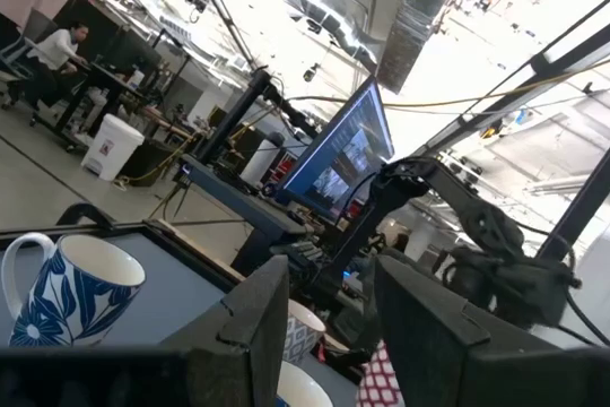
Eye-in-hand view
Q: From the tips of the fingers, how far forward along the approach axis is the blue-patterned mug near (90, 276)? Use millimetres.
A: 152 millimetres.
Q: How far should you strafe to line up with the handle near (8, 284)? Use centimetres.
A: Left 26 centimetres.
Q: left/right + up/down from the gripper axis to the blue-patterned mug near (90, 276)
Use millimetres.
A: Left 174 millimetres, down 93 millimetres.
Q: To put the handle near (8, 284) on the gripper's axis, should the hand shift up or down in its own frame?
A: Down.
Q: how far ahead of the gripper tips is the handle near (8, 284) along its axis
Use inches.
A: 7 inches.
